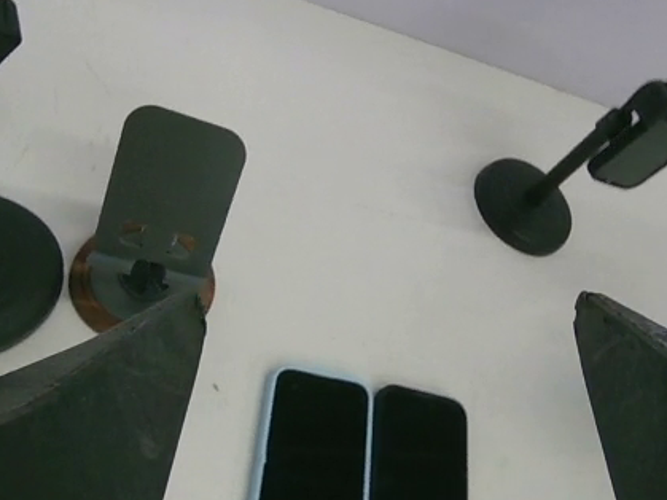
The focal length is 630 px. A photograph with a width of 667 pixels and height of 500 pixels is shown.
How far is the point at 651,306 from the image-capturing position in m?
0.63

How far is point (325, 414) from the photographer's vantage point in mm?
431

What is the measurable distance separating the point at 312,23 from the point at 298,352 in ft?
1.19

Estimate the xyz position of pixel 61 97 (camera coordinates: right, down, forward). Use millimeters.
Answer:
(-205, -115, 490)

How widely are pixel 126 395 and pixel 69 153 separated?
400 mm

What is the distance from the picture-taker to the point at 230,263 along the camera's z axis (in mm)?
472

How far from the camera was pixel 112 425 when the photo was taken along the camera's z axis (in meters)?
0.11

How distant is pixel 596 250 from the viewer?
2.085 feet

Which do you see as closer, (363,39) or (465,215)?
(465,215)

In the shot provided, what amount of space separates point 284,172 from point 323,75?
0.14 meters

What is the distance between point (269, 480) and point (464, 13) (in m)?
0.54

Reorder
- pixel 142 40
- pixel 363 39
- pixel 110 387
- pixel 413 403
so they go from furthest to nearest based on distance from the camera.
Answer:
1. pixel 363 39
2. pixel 142 40
3. pixel 413 403
4. pixel 110 387

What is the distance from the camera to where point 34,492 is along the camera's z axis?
0.09 metres

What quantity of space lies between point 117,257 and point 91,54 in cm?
22.5

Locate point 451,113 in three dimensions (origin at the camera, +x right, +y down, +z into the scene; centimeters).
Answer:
(12.6, -14.6, 65.7)

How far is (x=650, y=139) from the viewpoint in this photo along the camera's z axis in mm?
445

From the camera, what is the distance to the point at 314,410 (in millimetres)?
430

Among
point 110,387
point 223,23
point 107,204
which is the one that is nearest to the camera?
point 110,387

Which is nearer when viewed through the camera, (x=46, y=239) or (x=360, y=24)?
(x=46, y=239)

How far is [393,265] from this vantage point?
52.7cm

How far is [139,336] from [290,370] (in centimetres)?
32.7

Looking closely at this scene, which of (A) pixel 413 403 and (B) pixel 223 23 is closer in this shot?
(A) pixel 413 403

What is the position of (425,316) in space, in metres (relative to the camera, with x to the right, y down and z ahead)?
(0.077, 0.054, 0.513)
